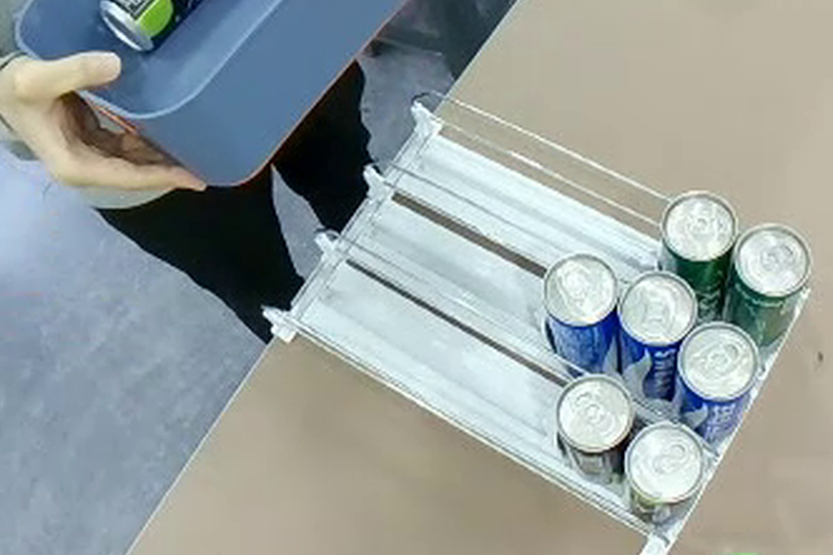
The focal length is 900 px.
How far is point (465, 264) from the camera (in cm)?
76.1
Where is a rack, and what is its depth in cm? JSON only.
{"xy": [425, 290], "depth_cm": 75.8}
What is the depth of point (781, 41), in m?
0.80
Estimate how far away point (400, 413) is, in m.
0.73
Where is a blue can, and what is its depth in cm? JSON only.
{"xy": [580, 285], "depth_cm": 59.2}
